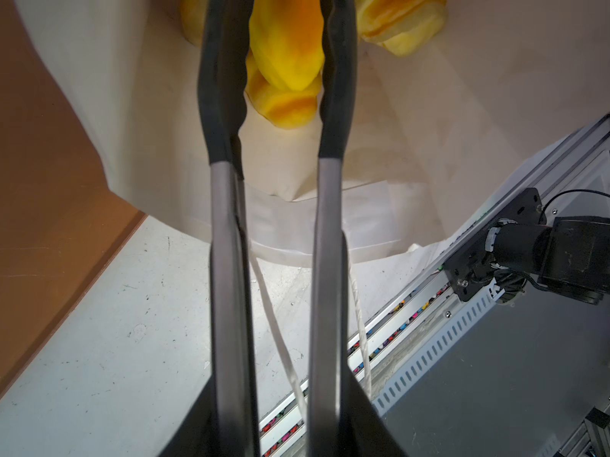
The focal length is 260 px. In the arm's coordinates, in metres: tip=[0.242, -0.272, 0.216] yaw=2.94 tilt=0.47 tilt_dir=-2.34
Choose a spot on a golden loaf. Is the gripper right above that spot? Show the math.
Golden loaf: pixel (284, 43)
Where the gripper would land: (232, 260)
Gap right in the picture ≈ 0.021 m
Gap up in the picture ≈ 0.147 m
Picture right, in the arm's axes = (cos(yaw), sin(yaw)) = (cos(2.94), sin(2.94)) = (-0.980, 0.200)
Picture up, in the arm's axes = (-sin(yaw), cos(yaw)) = (-0.200, -0.980)
Move = gap right × picture right + gap up × picture up = 0.021 × (-0.980, 0.200) + 0.147 × (-0.200, -0.980) = (-0.050, -0.140) m
New position = tip + move = (0.242, -0.272) + (-0.050, -0.140) = (0.192, -0.412) m
Distance to move = √((-0.050)² + (-0.140)²) = 0.149 m
Lined up (within 0.02 m)? 0.149 ≥ 0.02, so no
